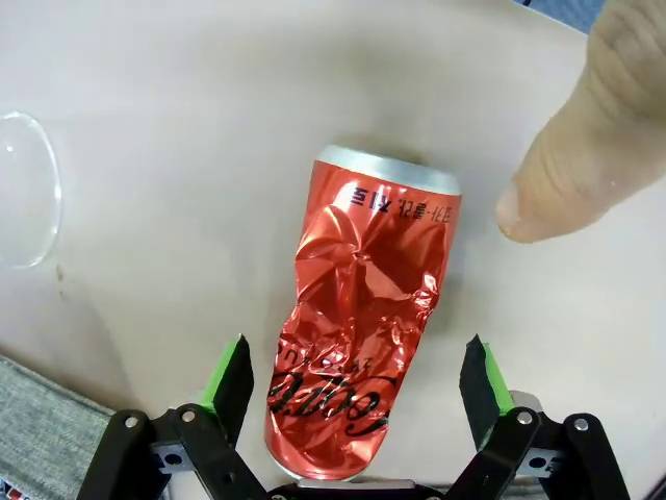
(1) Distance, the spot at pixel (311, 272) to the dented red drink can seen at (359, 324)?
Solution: approx 2.3 centimetres
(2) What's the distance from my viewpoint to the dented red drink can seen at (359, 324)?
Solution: I'd say 12.4 centimetres.
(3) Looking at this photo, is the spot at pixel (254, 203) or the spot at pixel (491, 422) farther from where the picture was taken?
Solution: I'd go with the spot at pixel (254, 203).
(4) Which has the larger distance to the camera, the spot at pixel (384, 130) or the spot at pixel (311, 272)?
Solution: My answer is the spot at pixel (384, 130).
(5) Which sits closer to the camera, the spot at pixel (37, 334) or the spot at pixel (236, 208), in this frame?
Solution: the spot at pixel (236, 208)
